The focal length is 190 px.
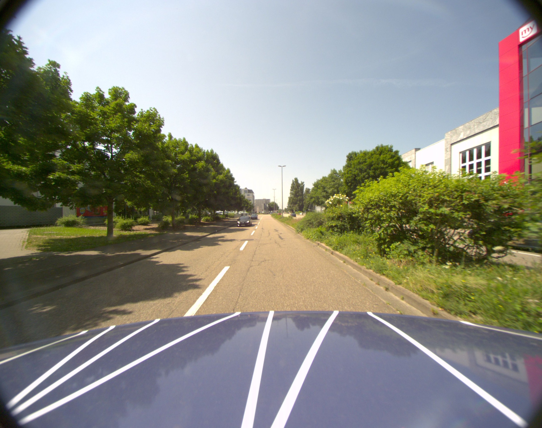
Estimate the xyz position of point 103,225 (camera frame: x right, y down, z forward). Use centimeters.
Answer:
(-1674, 91, 1888)

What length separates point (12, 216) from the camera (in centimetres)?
1342

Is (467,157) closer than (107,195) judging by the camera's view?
No

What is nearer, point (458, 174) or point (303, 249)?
point (303, 249)

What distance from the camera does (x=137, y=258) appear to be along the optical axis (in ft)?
24.5

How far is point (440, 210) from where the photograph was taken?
4.13m

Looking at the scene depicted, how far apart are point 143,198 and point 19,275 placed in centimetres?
798

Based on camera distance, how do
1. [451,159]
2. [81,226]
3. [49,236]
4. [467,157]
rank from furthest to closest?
[451,159], [467,157], [81,226], [49,236]

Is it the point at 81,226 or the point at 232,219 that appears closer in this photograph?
the point at 81,226

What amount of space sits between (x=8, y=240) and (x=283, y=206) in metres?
31.0

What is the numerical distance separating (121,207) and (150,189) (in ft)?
10.7

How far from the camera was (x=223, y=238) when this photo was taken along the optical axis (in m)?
14.1

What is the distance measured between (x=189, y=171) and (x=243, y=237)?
9006mm

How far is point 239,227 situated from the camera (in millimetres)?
24580

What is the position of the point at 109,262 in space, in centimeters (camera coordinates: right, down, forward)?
(-580, 166, 680)

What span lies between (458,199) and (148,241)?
13816 millimetres

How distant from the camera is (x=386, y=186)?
5211 millimetres

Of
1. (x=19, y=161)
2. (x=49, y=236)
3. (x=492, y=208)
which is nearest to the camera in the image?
(x=492, y=208)

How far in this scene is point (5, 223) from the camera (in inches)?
515

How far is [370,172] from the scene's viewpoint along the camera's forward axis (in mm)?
27383

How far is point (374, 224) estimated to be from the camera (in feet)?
16.9

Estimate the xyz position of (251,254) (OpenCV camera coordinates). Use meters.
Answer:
(-0.86, 1.63, 8.09)

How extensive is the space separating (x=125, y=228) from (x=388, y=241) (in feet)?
59.7
